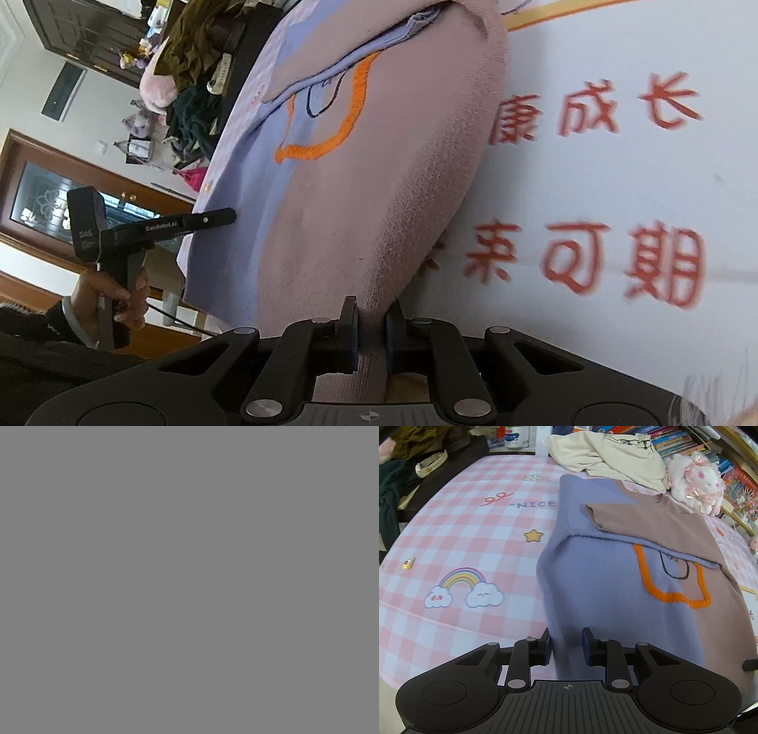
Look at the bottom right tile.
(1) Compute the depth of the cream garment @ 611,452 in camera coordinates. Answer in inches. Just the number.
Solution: 13.8
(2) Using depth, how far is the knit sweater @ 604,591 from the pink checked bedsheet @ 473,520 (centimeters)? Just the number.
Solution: 22.4
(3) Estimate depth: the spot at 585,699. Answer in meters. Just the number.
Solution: 0.053
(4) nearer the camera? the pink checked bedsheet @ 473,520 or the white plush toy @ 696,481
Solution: pink checked bedsheet
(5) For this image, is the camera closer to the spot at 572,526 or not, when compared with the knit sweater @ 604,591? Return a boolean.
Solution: False
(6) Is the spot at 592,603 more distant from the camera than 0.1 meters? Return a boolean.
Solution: True
